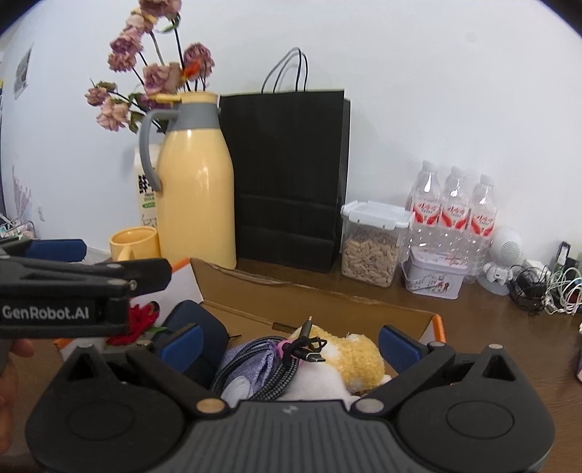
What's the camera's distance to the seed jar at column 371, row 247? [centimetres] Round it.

I'd say 44 cm.

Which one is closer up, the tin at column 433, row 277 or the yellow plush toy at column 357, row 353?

The yellow plush toy is in front.

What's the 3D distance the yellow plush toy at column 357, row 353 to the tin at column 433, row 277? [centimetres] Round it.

Just about 27 cm.

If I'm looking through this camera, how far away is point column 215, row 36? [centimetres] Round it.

Roughly 47 cm from the viewpoint.

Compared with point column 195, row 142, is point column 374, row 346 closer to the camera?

yep

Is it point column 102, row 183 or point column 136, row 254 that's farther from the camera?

Point column 102, row 183.

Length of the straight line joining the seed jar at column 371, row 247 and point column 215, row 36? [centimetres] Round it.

Somewhere around 63 cm.

